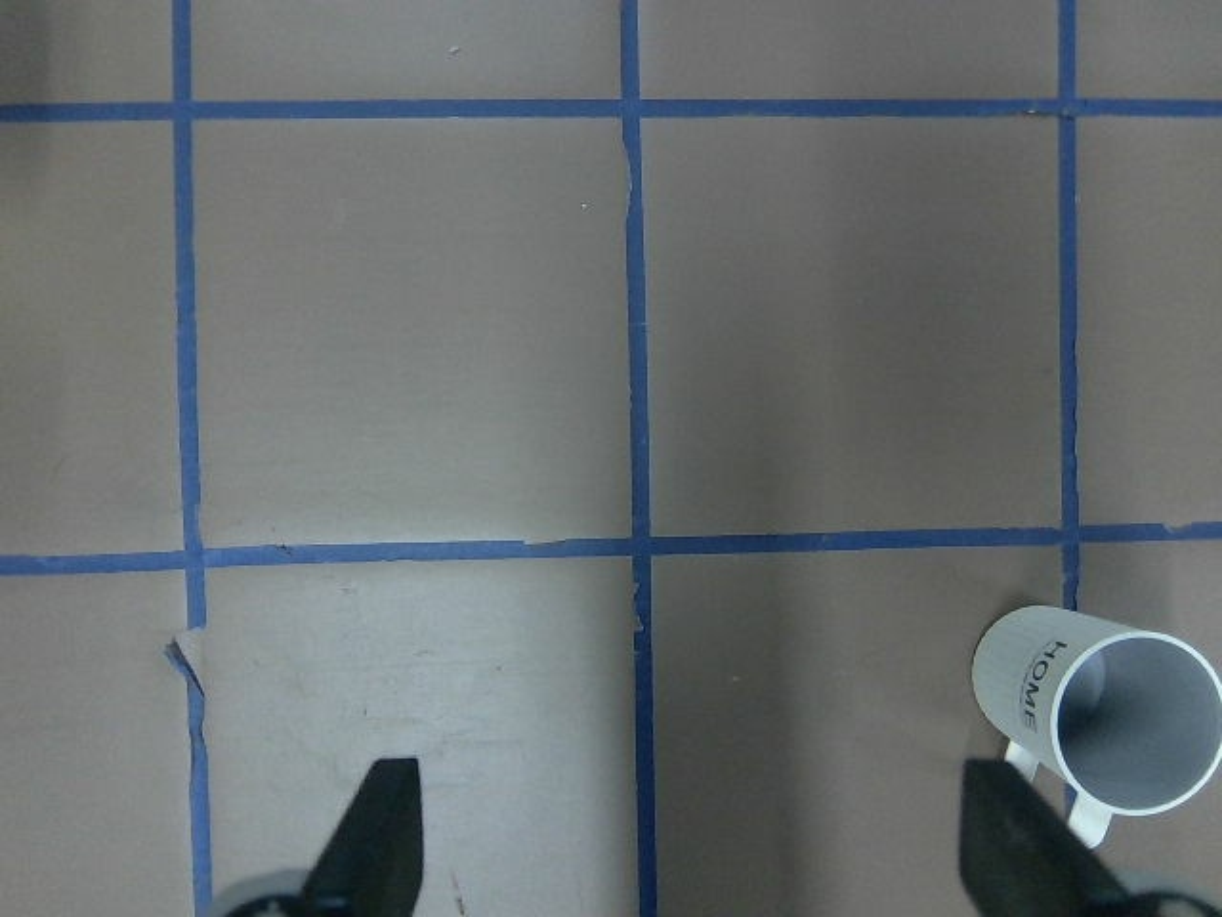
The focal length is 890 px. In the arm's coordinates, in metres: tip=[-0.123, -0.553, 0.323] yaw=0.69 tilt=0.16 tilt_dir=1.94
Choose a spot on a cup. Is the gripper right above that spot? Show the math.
Cup: at (1100, 702)
Where the gripper would land: (615, 591)
Offset right in the picture ≈ 0.263 m
Offset up in the picture ≈ -0.064 m
Picture right, in the arm's axes = (cos(yaw), sin(yaw)) = (cos(0.69), sin(0.69)) = (0.771, 0.637)
Picture up, in the arm's axes = (-sin(yaw), cos(yaw)) = (-0.637, 0.771)
Move = offset right × picture right + offset up × picture up = 0.263 × (0.771, 0.637) + (-0.064) × (-0.637, 0.771) = (0.244, 0.118) m
New position = tip + move = (-0.123, -0.553) + (0.244, 0.118) = (0.121, -0.435) m
Distance to move = √(0.244² + 0.118²) = 0.271 m
Lined up (within 0.02 m)? 0.271 ≥ 0.02, so no
